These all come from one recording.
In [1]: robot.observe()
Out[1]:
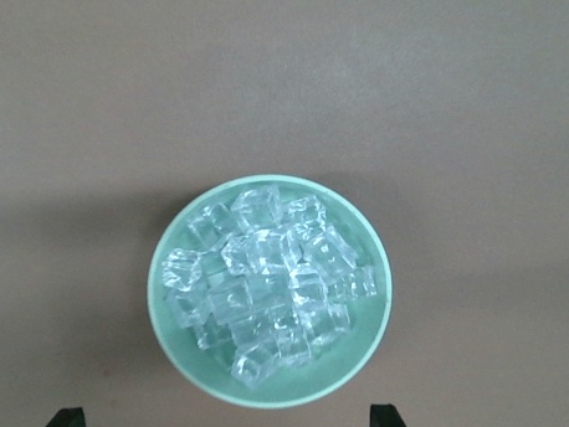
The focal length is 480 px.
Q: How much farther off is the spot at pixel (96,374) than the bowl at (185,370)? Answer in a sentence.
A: It's 5.5 cm farther away.
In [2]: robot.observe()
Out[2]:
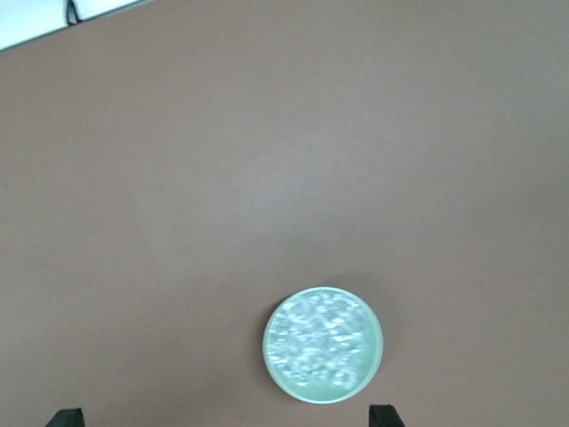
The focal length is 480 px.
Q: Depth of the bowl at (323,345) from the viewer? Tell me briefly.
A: 55.4 cm, roughly.
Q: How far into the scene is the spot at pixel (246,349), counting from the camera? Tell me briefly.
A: Looks like 58.2 cm.
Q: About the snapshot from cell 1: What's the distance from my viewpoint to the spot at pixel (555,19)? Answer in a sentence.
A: I'd say 30.1 cm.
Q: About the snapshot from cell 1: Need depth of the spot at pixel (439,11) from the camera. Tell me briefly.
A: Roughly 29.7 cm.
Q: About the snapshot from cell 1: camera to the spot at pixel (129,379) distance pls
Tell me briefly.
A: Roughly 31.8 cm.
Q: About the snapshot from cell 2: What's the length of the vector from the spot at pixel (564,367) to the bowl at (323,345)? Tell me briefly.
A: ~32.9 cm
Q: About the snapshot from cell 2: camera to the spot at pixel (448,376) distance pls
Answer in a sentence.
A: I'd estimate 60.8 cm.
